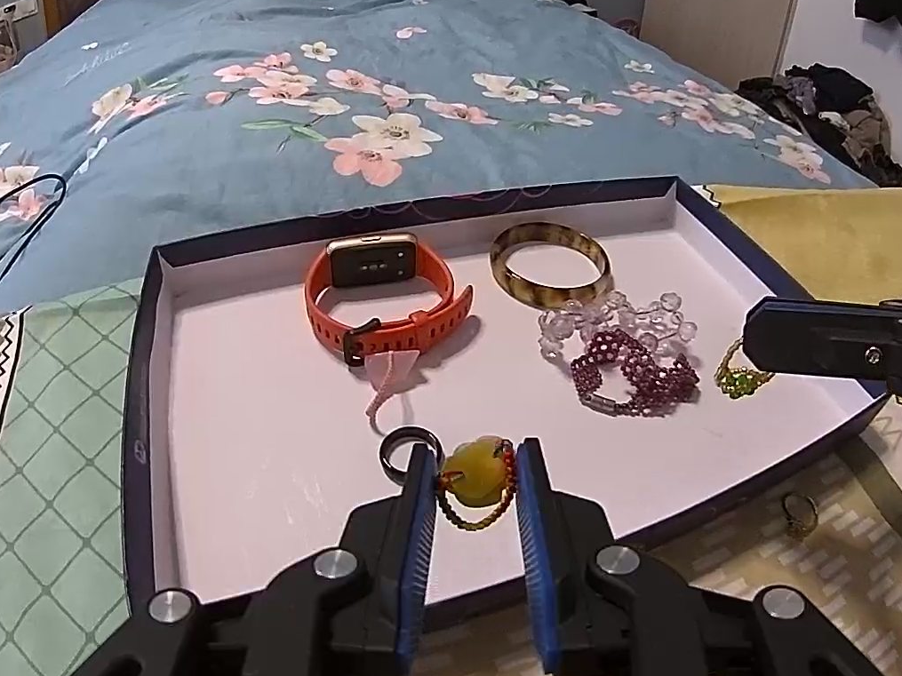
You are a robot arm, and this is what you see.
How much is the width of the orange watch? Approx. 6.7 cm.
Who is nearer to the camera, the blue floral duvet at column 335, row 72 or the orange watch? The orange watch.
